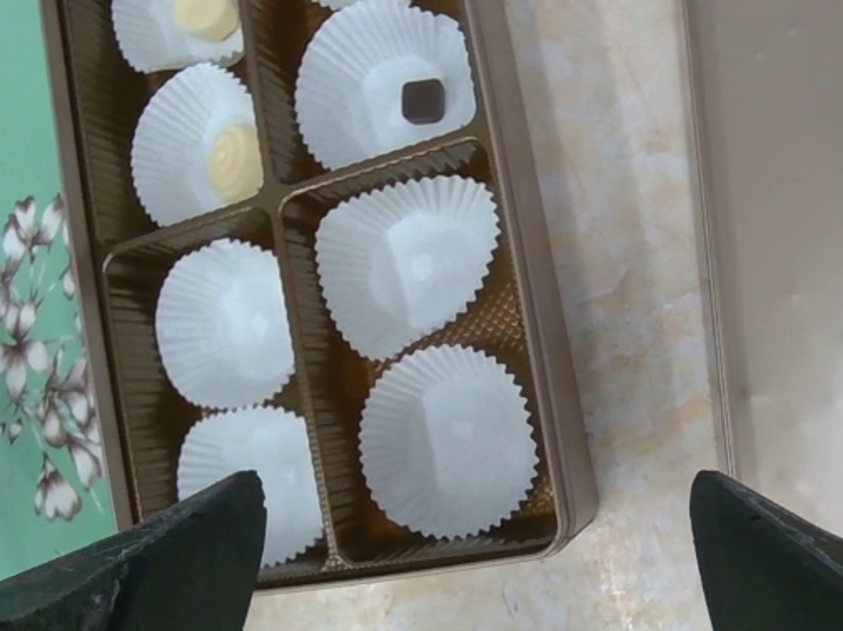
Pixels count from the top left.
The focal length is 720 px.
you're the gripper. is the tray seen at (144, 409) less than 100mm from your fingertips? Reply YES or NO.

NO.

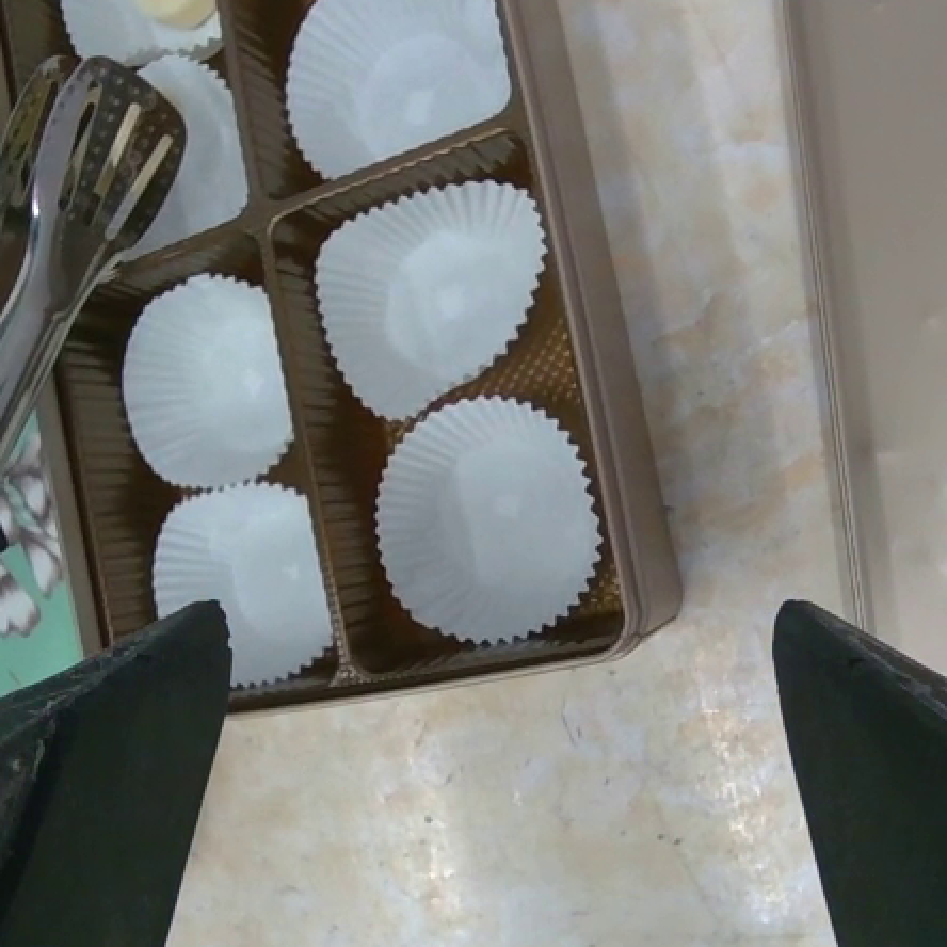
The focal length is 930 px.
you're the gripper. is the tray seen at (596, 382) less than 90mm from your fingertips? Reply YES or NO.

NO.

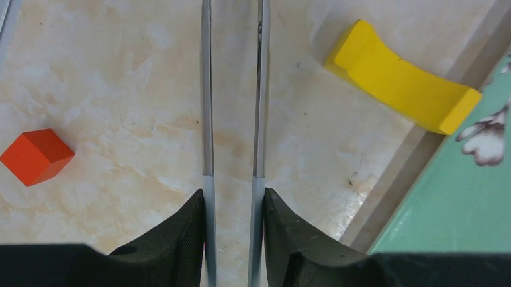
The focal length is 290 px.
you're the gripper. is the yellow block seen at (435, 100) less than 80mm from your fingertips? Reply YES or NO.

NO.

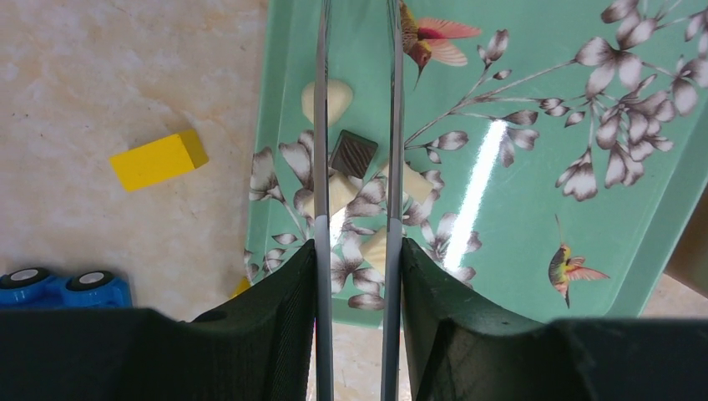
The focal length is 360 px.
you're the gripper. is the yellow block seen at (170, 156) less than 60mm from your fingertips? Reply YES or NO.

NO.

